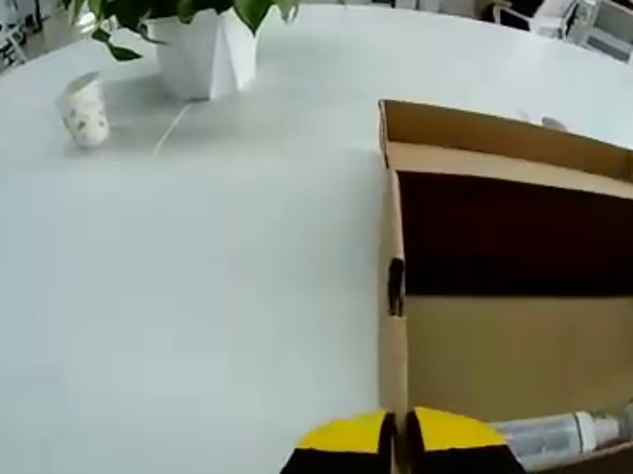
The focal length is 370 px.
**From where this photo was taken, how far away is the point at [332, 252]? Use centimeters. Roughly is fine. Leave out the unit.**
27

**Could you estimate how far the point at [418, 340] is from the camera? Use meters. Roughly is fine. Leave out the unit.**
0.22

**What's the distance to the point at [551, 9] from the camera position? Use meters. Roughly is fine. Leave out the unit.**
1.73

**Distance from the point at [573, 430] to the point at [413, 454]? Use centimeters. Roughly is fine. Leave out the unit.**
13

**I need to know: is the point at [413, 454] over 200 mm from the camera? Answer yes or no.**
No

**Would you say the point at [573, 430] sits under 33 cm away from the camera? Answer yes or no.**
Yes

